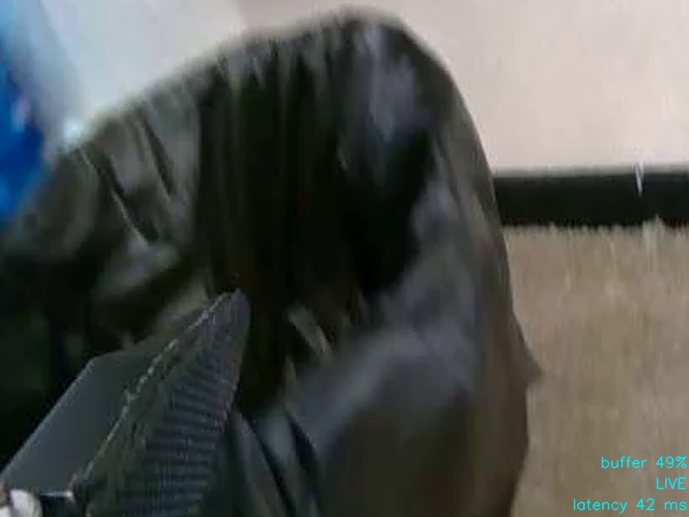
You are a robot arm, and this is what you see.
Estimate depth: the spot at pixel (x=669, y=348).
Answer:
424 mm
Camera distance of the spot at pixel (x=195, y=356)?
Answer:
101 mm
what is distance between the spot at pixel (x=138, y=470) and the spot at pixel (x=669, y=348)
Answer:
460 mm
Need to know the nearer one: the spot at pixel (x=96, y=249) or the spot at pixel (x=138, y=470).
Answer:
the spot at pixel (x=138, y=470)
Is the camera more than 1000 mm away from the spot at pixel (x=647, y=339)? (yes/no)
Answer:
no
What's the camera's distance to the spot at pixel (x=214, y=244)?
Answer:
349 mm
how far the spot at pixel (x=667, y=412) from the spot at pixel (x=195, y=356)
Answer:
413 mm
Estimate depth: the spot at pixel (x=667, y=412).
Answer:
393 mm
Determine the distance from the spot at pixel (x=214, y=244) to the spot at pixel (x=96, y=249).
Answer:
66 mm
